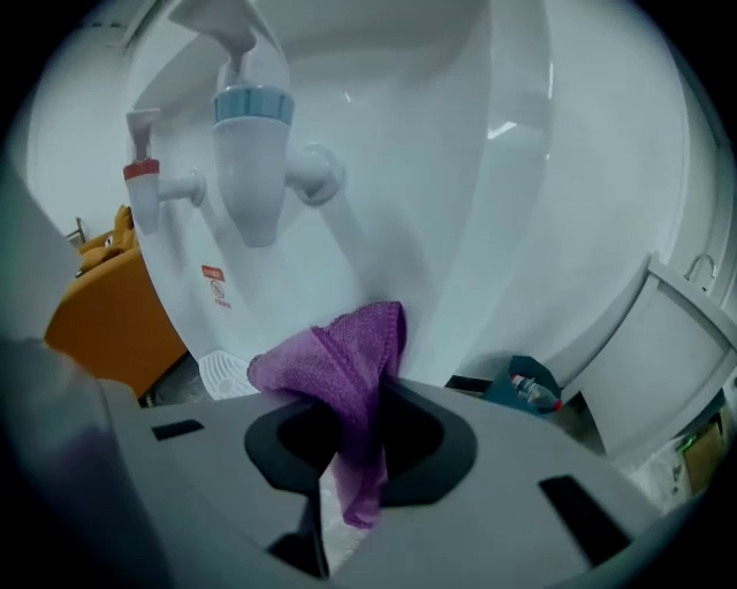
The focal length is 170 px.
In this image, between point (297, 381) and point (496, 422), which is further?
point (297, 381)

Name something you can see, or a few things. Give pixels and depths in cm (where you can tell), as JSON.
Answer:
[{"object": "dispenser", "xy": [390, 171]}, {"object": "red sticker", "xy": [213, 288]}, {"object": "blue tap", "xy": [251, 139]}, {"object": "purple cloth", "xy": [341, 356], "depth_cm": 8.8}]

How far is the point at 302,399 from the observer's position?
72mm

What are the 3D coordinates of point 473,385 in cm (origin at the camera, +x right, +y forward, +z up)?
(43.1, 61.0, -39.6)

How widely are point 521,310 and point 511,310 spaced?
1.19 inches

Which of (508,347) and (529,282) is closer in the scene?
(529,282)

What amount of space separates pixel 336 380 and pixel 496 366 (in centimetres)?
69.5

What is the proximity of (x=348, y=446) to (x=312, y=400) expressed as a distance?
4.1cm

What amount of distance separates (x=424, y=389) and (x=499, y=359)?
2.072ft

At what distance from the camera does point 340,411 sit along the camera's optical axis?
0.250 feet

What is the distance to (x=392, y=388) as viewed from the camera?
84mm

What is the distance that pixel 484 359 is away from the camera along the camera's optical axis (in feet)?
1.724

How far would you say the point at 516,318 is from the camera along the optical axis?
1.376ft

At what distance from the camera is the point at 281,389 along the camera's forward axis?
8.0 centimetres

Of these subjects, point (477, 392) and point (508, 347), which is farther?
point (477, 392)

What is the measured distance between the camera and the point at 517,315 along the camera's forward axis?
1.360ft

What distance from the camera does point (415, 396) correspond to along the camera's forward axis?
0.245 ft

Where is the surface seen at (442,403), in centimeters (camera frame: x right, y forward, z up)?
(3.3, 6.8, -5.1)
